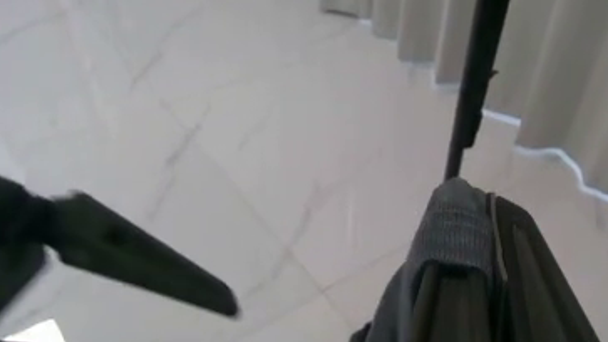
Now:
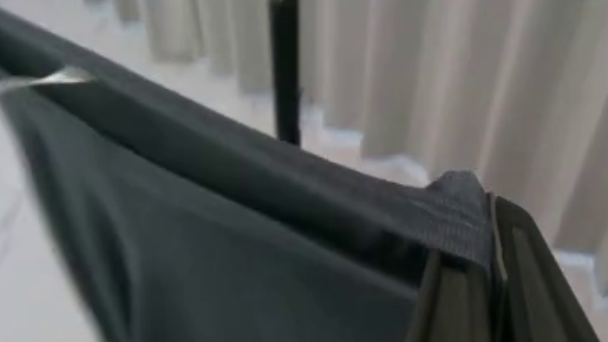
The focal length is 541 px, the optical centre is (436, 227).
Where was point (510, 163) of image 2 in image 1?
out of view
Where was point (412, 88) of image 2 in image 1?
[587, 79]
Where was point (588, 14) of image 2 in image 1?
out of view
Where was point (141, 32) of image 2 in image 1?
out of view
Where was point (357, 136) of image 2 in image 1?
[513, 122]
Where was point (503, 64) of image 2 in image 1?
out of view
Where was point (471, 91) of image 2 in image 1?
out of view
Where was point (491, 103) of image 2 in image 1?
out of view
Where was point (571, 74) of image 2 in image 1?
out of view
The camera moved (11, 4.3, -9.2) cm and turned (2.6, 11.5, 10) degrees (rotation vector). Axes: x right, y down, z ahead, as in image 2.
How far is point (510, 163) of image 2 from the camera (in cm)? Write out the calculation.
In image 1: out of view, so can't triangulate
Depth ≈ 148.5 cm
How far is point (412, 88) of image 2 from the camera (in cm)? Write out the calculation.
In image 1: (587, 79)
Lens distortion: small
Corrected for the turn = (587, 79) rotated by (-2.6, -11.5, -10) degrees = (450, 95)
Shift in x = 450 − 412 = 38 px
Pixels from centre = 450 − 436 = 14 px
Depth = (focal length × move right − pixels from centre × move ahead) ÷ shift = (541 × 11 − 14 × (-9.2)) ÷ 38 = (5951 − (-128.8)) ÷ 38 = 6079.8 ÷ 38 = 160.0 cm
